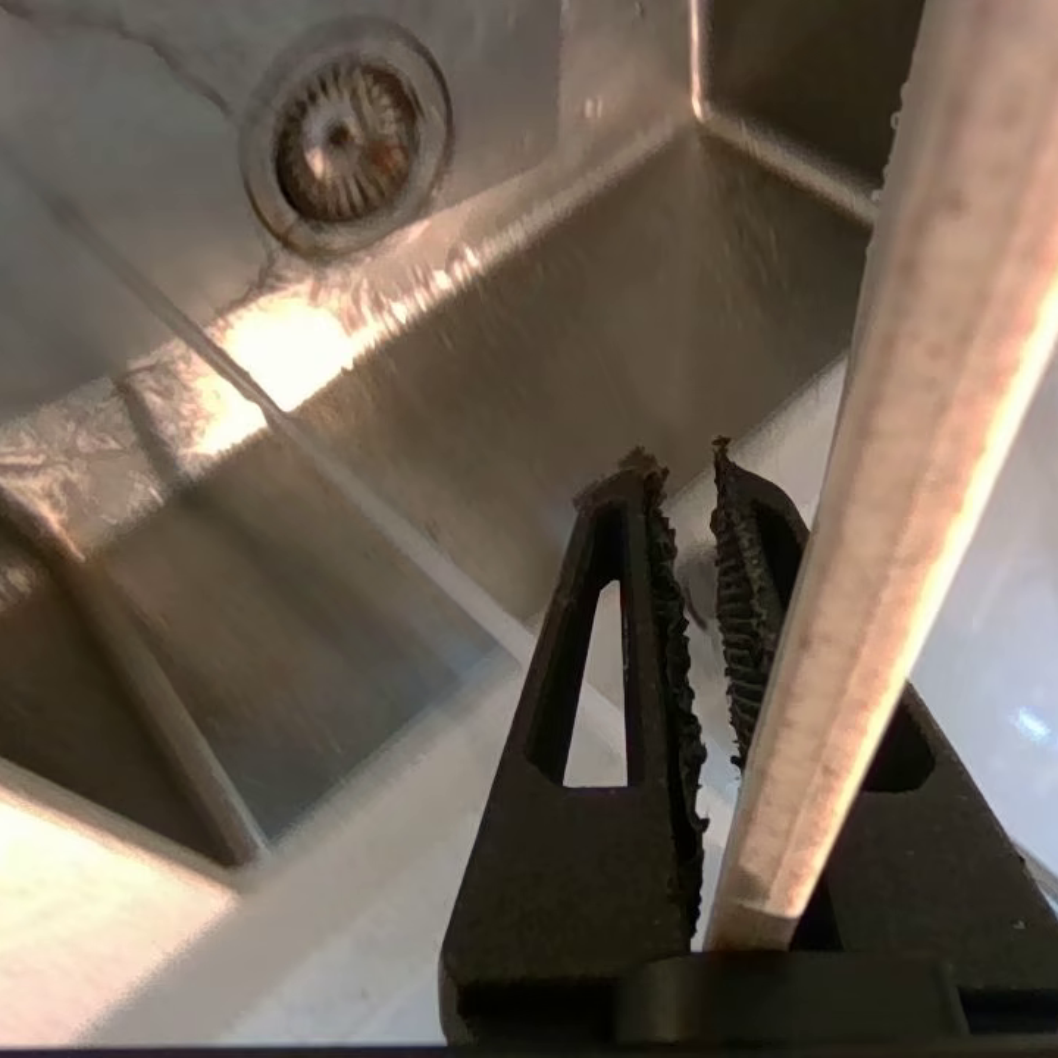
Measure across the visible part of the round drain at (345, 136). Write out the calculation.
Actual size ≈ 11.2 cm
Endpoints: (250, 194), (439, 80)
Size in pixels = sqrt((439 - 250)^2 + (194 - 80)^2) = 221 px
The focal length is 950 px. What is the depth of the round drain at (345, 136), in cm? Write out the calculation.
Distance from the camera = focal length * actual size / size in pixels = 950 * 11.2 / 221 = 48.1 cm
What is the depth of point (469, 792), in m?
0.478
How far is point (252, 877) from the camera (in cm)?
40.0
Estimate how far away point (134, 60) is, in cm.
37.6
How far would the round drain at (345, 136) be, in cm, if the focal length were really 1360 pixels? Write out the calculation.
Distance from the camera = focal length * actual size / size in pixels = 1360 * 11.2 / 221 = 68.9 cm
